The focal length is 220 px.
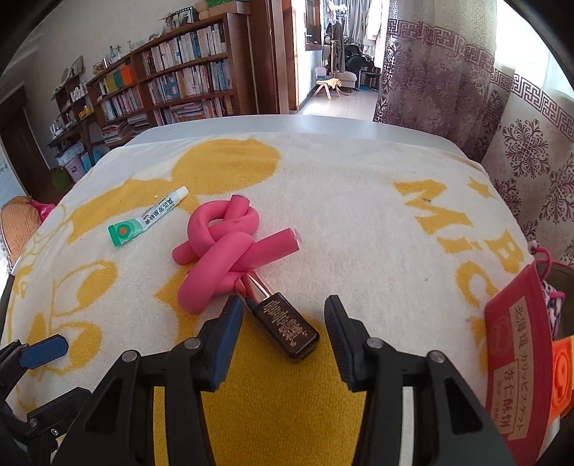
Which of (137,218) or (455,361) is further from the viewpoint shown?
(137,218)

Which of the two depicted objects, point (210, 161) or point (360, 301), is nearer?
point (360, 301)

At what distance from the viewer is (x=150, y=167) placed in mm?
278

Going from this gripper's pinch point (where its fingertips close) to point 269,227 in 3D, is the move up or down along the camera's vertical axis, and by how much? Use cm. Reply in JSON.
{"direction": "up", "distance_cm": 5.1}

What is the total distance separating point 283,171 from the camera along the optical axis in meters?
0.24

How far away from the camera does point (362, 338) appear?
0.08 metres

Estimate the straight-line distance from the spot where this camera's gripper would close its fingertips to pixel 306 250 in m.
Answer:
0.05

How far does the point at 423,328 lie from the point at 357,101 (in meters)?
3.58

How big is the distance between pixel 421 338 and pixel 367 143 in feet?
0.89

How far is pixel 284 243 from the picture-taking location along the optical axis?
0.13 meters

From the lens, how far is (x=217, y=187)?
0.22 m

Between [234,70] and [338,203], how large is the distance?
1223mm

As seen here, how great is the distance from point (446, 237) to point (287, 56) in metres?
2.41

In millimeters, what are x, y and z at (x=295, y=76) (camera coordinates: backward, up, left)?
(-1864, 1812, -135)

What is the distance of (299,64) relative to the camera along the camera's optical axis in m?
1.96

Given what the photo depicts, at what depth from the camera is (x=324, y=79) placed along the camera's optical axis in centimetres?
259.3

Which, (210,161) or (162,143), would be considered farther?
(162,143)

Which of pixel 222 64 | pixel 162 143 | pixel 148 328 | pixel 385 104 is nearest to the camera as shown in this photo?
pixel 148 328

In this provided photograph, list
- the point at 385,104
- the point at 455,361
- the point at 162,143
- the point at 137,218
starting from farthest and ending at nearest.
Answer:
1. the point at 385,104
2. the point at 162,143
3. the point at 137,218
4. the point at 455,361

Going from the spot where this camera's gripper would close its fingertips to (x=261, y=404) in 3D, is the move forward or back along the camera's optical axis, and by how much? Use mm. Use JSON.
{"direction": "back", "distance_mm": 34}

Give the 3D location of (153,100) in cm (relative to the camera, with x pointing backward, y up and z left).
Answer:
(-116.5, 107.1, 95.7)

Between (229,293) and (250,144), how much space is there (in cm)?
23.3

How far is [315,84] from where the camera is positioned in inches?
107.99

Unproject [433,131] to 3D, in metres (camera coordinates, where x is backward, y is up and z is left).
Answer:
(-0.346, 0.245, -0.328)

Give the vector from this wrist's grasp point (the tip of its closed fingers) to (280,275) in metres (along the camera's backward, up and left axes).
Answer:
(-0.020, 0.015, 0.003)

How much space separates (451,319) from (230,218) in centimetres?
17.8

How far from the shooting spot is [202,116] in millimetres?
1240
